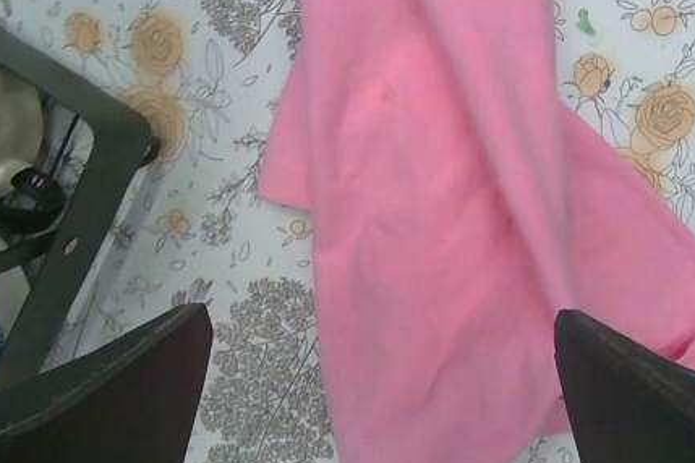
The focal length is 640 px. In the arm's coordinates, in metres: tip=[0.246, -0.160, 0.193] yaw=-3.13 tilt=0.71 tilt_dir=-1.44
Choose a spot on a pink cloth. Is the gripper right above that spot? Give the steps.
Pink cloth: at (475, 214)
Going straight down, the gripper lands at: (418, 228)
Error right in the image ~ 0.025 m
Error up in the image ~ 0.007 m
Image right, in the arm's axes = (cos(yaw), sin(yaw)) = (cos(-3.13), sin(-3.13)) = (-1.000, -0.012)
Image up, in the arm's axes = (-sin(yaw), cos(yaw)) = (0.012, -1.000)
Move = error right * image right + error up * image up = 0.025 * (-1.000, -0.012) + 0.007 * (0.012, -1.000) = (-0.025, -0.007) m
Target = tip + move = (0.246, -0.160) + (-0.025, -0.007) = (0.221, -0.167) m
Length of the move = sqrt((-0.025)**2 + (-0.007)**2) = 0.026 m
Lined up (within 0.02 m)? 0.026 >= 0.02, so no
